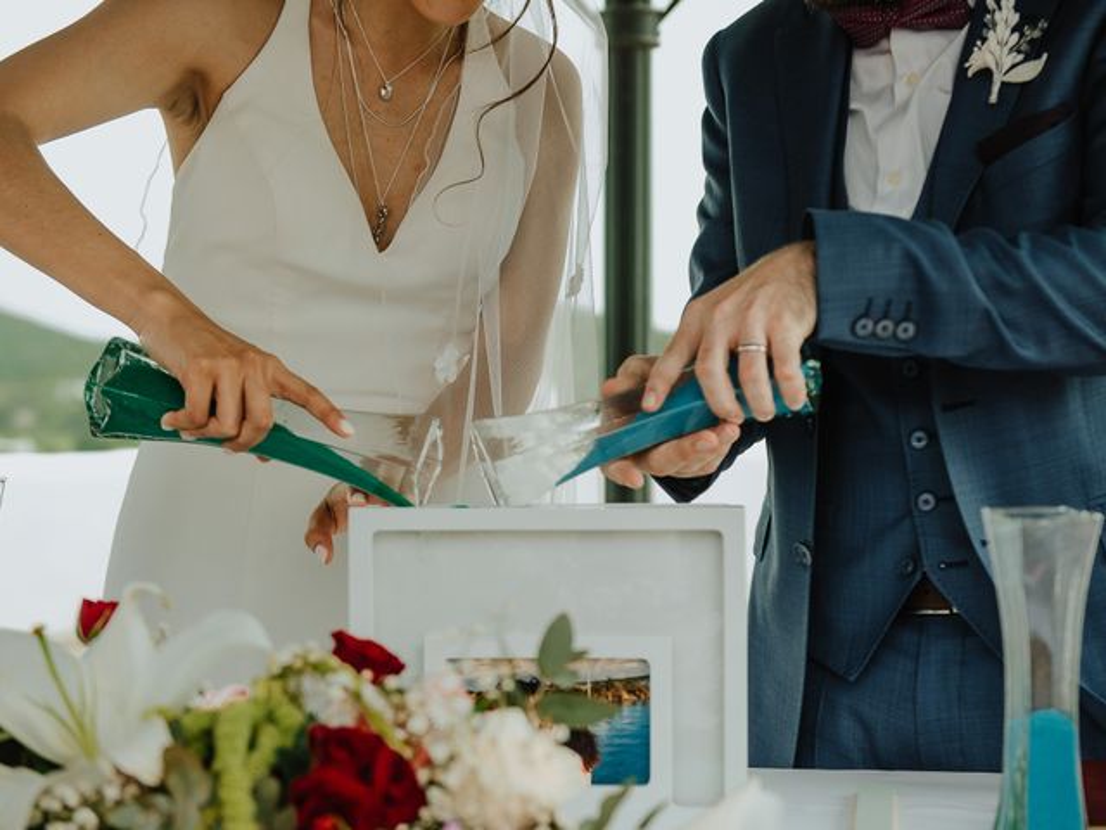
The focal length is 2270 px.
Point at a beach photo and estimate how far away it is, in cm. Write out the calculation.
Location: (598, 683)
Opposite edges: (451, 659), (650, 742)
Span in pixels = sqrt((650 - 451)**2 + (742 - 659)**2) = 216 px
Real span ~ 15.4 cm
Depth = focal length * real span / span in pixels = 2270 * 15.4 / 216 = 161.8 cm
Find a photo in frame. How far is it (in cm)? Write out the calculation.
Location: (588, 588)
Opposite edges: (353, 529), (743, 654)
Span in pixels = sqrt((743 - 353)**2 + (654 - 529)**2) = 410 px
Real span ~ 29.5 cm
Depth = focal length * real span / span in pixels = 2270 * 29.5 / 410 = 163.3 cm
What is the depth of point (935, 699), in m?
1.971
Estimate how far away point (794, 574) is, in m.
2.036
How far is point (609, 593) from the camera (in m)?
1.636
